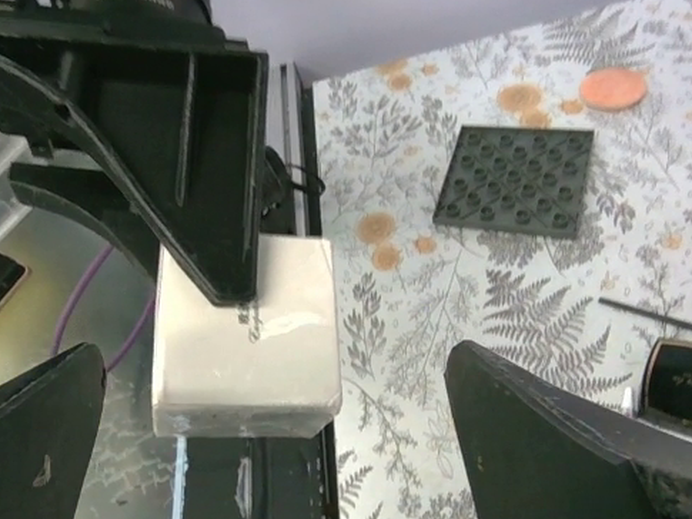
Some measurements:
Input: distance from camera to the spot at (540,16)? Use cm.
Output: Roughly 80.7 centimeters.
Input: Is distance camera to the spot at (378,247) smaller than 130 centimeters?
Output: yes
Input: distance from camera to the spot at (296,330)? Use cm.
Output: The camera is 18.6 centimeters from the spot at (296,330).
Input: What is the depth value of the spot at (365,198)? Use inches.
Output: Somewhere near 25.9 inches.
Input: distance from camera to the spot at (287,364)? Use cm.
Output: It's about 18.1 centimeters away.
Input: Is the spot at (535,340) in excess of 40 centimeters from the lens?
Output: yes
